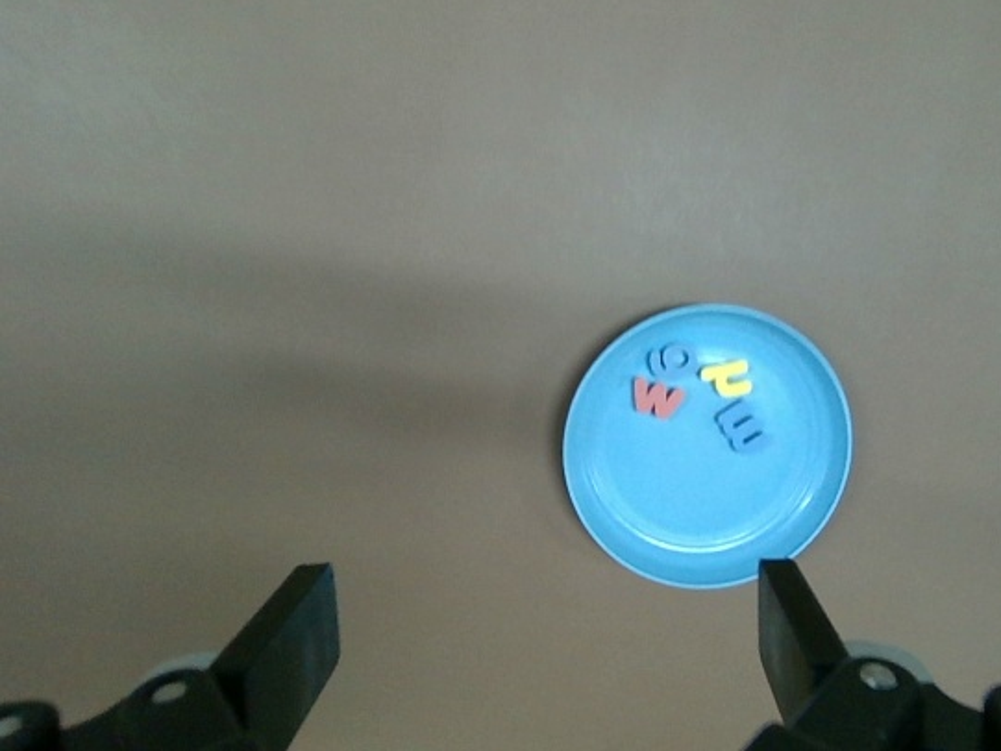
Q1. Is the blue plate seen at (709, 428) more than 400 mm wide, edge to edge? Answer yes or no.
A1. No.

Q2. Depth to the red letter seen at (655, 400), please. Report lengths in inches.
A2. 19.3 in.

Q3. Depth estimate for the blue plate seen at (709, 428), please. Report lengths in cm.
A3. 49.7 cm.

